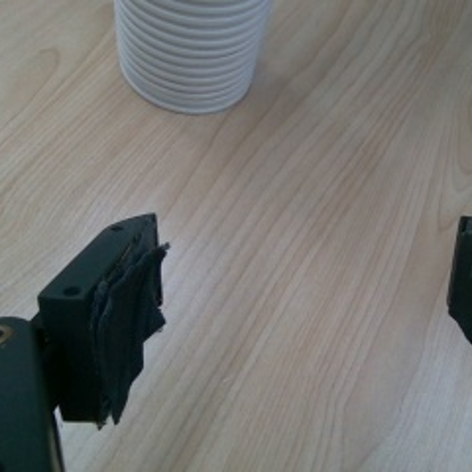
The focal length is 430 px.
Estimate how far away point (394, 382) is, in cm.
18.1
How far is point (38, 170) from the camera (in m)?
0.191
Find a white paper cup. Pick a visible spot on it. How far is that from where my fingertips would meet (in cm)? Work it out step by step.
Where the fingertips would meet: at (301, 243), depth: about 11.2 cm
White paper cup: at (189, 42), depth: about 18.5 cm
Forward = object depth - fingertip depth = 18.5 - 11.2 = 7.3 cm
Right of the fingertips: about -4.2 cm
Down from the fingertips: about -8.6 cm
Total distance = sqrt(forward^2 + right^2 + down^2) = sqrt(7.3^2 + (-4.2)^2 + (-8.6)^2) = 12.0 cm
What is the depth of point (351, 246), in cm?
20.7
